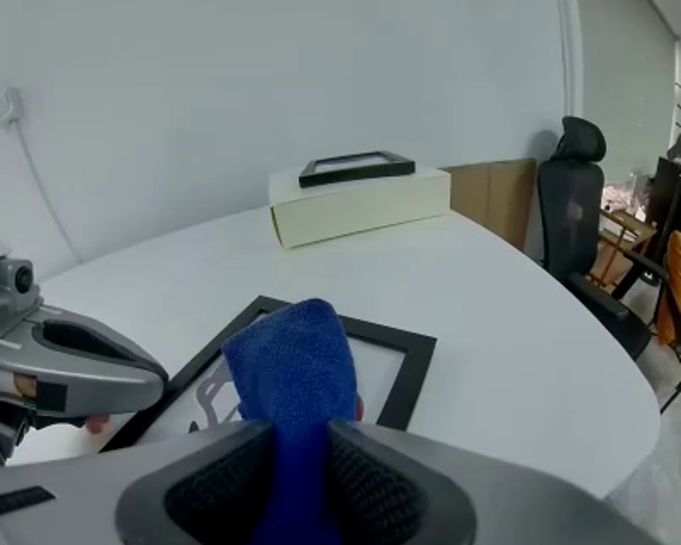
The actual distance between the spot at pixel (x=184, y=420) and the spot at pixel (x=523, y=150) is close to 1250 mm.
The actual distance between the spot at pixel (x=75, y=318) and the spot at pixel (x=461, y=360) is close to 268 mm.
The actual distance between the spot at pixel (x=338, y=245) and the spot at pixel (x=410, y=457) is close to 265 mm.
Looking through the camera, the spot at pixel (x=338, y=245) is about 315 mm away.
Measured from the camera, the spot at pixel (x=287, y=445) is 94 mm away.
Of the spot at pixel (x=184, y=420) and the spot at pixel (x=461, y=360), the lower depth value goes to the spot at pixel (x=184, y=420).
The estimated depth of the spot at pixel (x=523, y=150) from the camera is 877 mm.
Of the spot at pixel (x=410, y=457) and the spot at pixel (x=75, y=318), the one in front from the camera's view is the spot at pixel (x=410, y=457).
